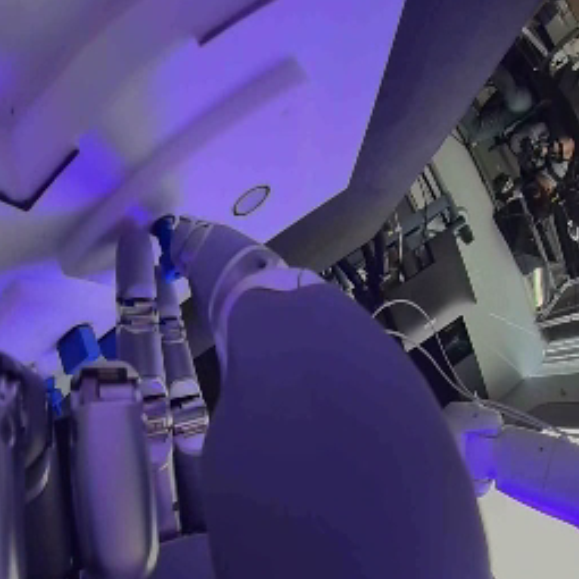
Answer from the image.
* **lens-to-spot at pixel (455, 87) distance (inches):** 8.1
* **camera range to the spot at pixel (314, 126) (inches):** 5.8
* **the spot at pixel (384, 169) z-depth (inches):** 11.6
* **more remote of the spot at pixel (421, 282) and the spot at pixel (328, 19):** spot at pixel (421, 282)
